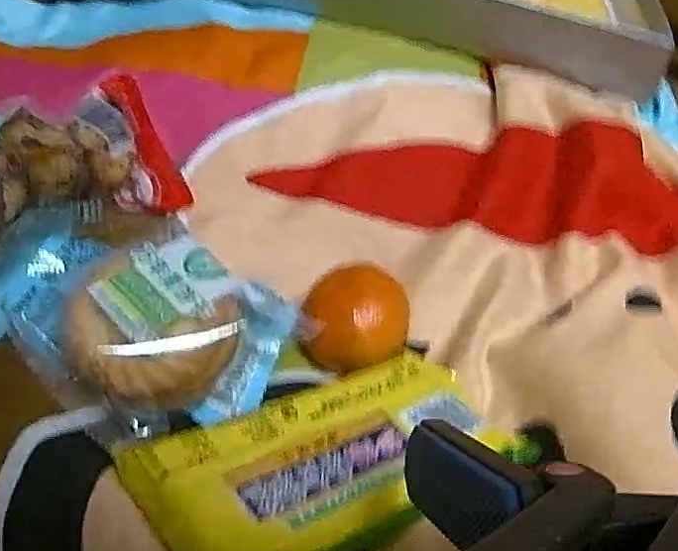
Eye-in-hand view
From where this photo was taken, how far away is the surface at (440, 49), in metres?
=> The camera is 0.325 m from the surface at (440, 49).
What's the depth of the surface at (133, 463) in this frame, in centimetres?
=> Depth: 17.5 cm.
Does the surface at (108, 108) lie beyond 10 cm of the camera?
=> yes
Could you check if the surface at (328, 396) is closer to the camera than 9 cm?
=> no
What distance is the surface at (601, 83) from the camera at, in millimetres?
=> Roughly 319 mm from the viewpoint.
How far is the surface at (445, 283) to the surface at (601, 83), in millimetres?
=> They're about 137 mm apart.
